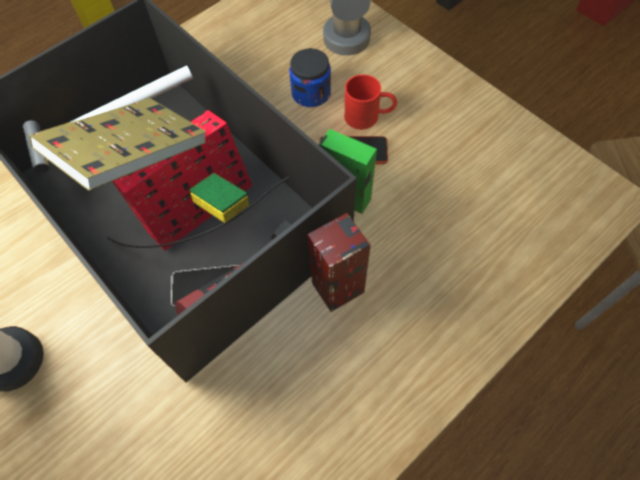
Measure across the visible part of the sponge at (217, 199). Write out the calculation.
Real span ≈ 6.2 cm
Edge pixels: (209, 212), (229, 182)
Span in pixels = sqrt((229 - 209)^2 + (212 - 182)^2) = 36 px
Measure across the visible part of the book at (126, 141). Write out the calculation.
Real span ≈ 23.5 cm
Edge pixels: (54, 164), (189, 122)
Span in pixels = sqrt((189 - 54)^2 + (164 - 122)^2) = 141 px
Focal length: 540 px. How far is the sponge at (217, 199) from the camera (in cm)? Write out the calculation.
Depth = focal length * real span / span in pixels = 540 * 6.2 / 36 = 93.0 cm
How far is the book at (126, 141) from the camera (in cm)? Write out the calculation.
Depth = focal length * real span / span in pixels = 540 * 23.5 / 141 = 90.0 cm
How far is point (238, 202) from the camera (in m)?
0.904
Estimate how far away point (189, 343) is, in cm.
83.7
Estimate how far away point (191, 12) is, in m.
2.552
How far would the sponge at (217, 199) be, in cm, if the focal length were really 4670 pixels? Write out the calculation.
Depth = focal length * real span / span in pixels = 4670 * 6.2 / 36 = 804.3 cm
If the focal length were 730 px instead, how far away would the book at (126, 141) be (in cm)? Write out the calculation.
Depth = focal length * real span / span in pixels = 730 * 23.5 / 141 = 121.7 cm
